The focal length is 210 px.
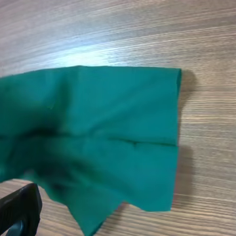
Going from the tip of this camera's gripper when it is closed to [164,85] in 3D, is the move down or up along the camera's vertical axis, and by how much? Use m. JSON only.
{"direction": "up", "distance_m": 0.089}

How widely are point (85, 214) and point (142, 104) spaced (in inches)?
9.46

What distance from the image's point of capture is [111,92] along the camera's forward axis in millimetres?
390

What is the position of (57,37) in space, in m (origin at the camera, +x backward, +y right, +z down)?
(-0.467, -0.126, -0.169)

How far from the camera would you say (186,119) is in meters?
0.337

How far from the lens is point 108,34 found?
16.00 inches

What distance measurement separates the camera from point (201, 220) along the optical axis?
329 mm

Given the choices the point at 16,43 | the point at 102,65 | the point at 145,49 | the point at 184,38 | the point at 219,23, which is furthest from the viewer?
the point at 16,43

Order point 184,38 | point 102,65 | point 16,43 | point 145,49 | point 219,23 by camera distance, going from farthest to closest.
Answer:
point 16,43 → point 102,65 → point 145,49 → point 184,38 → point 219,23

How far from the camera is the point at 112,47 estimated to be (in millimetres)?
402

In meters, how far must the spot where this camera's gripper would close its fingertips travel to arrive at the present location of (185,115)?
0.265

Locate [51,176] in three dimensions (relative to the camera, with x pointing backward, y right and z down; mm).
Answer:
(-437, -128, 114)

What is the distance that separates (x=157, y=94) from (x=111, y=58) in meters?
0.118

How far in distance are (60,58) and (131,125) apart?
21.7 cm

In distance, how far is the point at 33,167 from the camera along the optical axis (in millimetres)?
435

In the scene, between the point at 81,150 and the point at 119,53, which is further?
the point at 81,150

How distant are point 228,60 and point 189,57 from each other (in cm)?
6.0

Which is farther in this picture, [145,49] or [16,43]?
[16,43]

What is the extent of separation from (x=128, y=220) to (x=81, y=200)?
10.2 centimetres

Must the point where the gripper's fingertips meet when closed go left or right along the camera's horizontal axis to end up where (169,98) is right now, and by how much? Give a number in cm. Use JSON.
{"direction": "right", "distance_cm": 7.2}

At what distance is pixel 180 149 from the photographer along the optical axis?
1.126 feet

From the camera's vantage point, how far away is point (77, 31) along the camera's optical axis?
441 millimetres

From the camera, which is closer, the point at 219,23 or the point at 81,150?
the point at 219,23

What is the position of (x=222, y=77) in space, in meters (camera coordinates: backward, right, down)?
(-0.308, 0.160, -0.062)

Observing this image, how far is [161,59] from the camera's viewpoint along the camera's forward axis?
35.6 centimetres

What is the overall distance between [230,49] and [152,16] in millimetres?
145

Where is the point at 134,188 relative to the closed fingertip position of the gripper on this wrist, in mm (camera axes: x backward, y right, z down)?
(-276, 17, 88)
